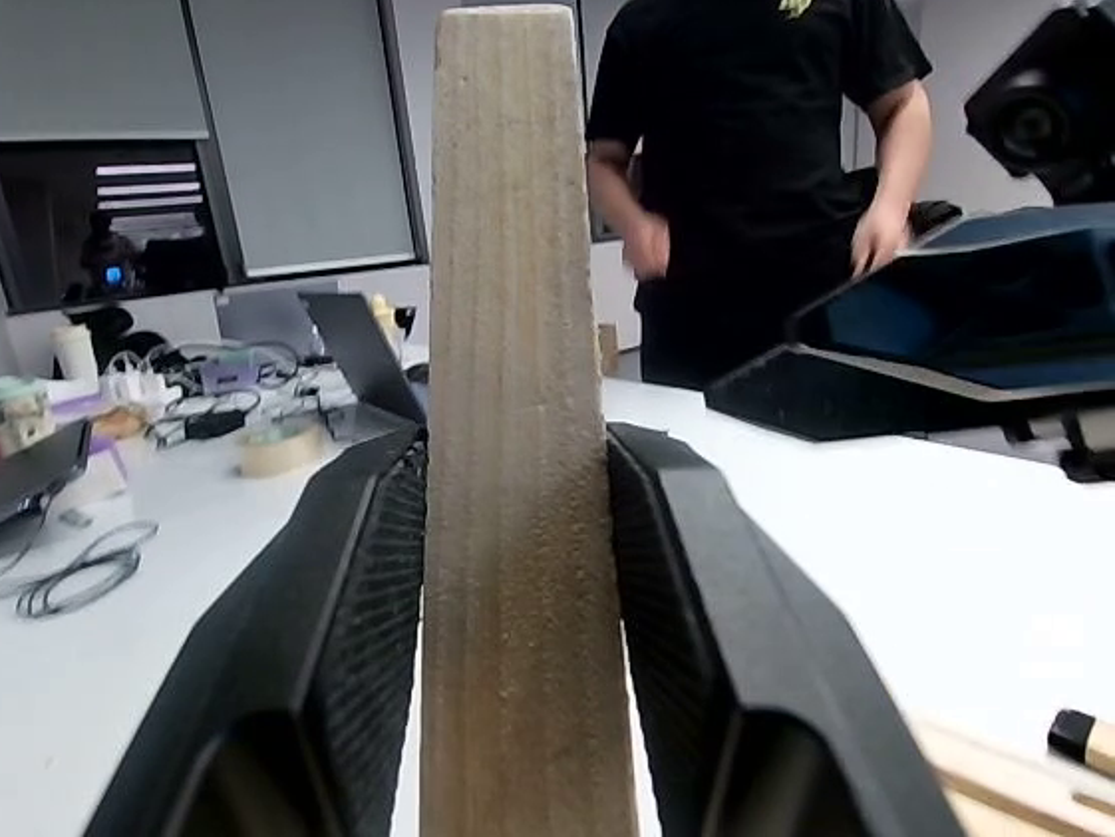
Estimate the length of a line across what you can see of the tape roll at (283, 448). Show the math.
Actual span ≈ 10.7 cm
Opposite edges: (241, 451), (322, 451)
Apparent span = 322 - 241 = 81 px
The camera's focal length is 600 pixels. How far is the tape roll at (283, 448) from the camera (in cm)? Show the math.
Distance from the camera = focal length · actual span / apparent span = 600 · 10.7 / 81 = 79.3 cm
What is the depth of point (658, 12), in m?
0.997
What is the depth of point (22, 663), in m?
0.459
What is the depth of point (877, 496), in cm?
56.5
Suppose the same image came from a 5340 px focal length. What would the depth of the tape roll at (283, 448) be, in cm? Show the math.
Distance from the camera = focal length · actual span / apparent span = 5340 · 10.7 / 81 = 705.4 cm
